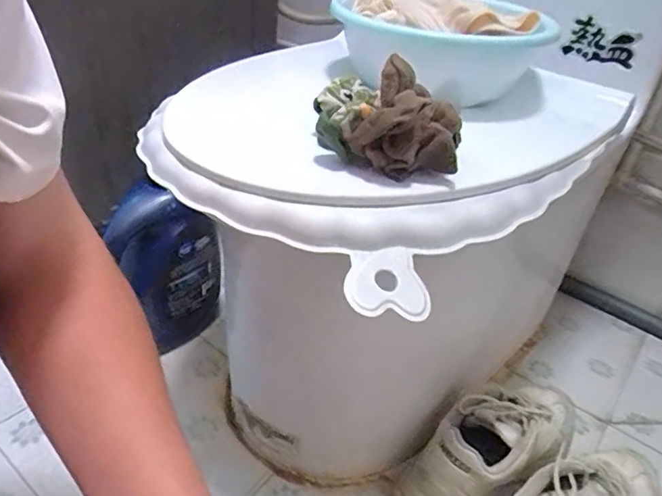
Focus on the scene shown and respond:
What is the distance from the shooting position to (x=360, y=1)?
59.1cm

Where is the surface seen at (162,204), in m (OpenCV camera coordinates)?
(-0.229, -0.059, 0.711)

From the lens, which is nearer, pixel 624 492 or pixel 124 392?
pixel 124 392

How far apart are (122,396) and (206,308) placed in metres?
0.514

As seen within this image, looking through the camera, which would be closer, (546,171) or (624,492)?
(546,171)

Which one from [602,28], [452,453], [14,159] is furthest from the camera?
[602,28]

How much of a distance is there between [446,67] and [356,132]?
0.176 meters

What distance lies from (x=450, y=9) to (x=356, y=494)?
1.825 ft

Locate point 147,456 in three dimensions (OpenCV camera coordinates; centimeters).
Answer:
(-10.5, 11.8, 29.8)

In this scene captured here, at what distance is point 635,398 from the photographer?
0.836 meters

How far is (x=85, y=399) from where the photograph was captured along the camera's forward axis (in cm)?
30.7

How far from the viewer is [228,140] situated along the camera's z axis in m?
0.930

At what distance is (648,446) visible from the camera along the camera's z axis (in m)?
0.769

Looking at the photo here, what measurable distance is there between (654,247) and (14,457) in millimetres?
1020

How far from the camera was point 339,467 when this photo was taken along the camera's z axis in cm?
69.1

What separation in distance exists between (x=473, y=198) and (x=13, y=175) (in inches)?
11.84

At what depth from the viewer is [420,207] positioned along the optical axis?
1.262 ft

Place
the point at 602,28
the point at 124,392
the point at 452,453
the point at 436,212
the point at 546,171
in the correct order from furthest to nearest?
the point at 602,28 → the point at 452,453 → the point at 546,171 → the point at 436,212 → the point at 124,392

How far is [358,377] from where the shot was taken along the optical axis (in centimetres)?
67.5

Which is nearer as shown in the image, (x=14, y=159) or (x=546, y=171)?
(x=14, y=159)

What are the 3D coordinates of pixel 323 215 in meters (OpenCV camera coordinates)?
(-0.006, -0.023, 0.375)

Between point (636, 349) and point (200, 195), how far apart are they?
2.791 feet

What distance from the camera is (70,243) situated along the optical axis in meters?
0.329
